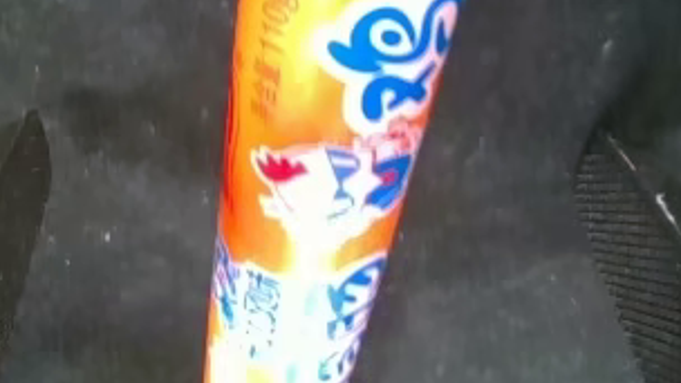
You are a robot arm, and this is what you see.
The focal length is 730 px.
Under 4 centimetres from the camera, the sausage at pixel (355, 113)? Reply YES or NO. NO
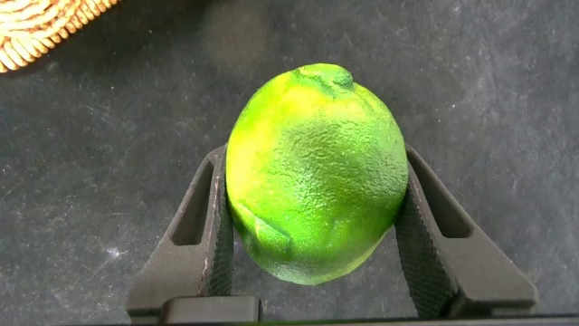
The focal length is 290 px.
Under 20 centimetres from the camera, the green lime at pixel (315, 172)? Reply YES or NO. YES
